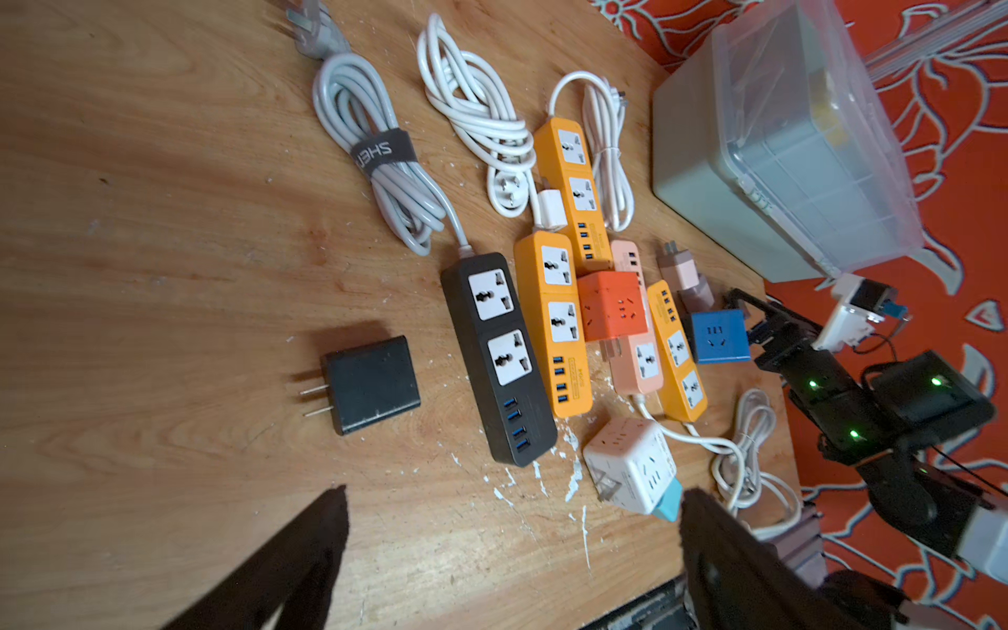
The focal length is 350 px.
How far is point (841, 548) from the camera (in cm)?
61.3
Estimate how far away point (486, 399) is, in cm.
27.4
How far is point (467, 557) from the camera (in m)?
0.262
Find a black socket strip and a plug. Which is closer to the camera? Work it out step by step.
Black socket strip: at (496, 355), depth ~ 27.2 cm
Plug: at (371, 384), depth ~ 22.2 cm
Depths: 22.2 < 27.2
Answer: plug
